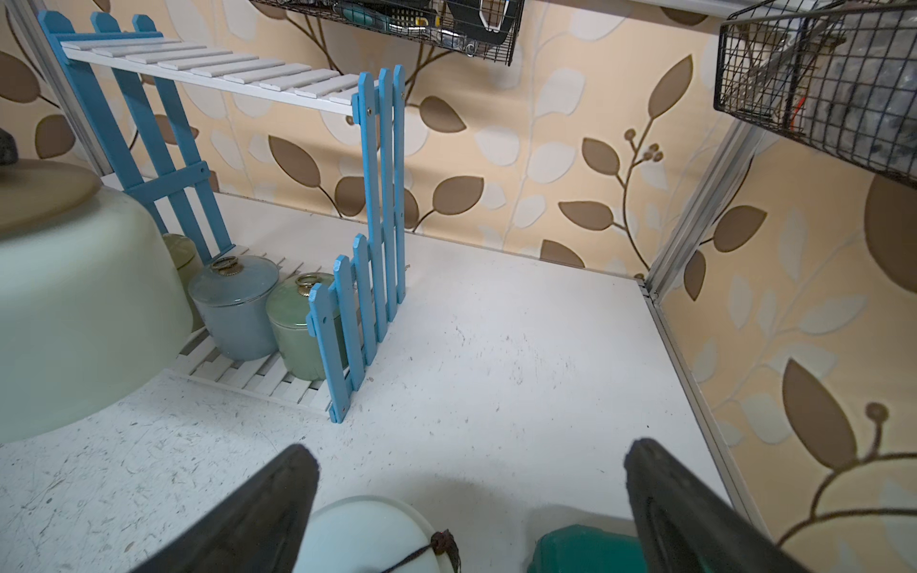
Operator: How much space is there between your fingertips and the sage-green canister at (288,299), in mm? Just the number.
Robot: 293
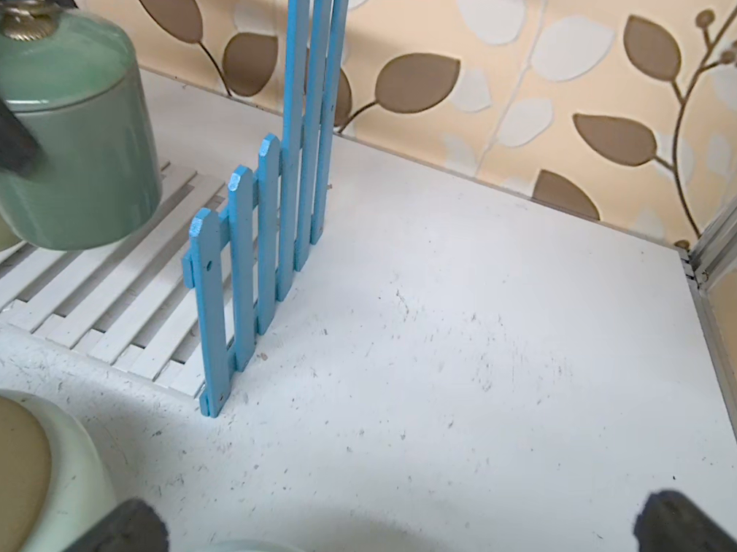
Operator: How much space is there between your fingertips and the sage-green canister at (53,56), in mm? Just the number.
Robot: 219
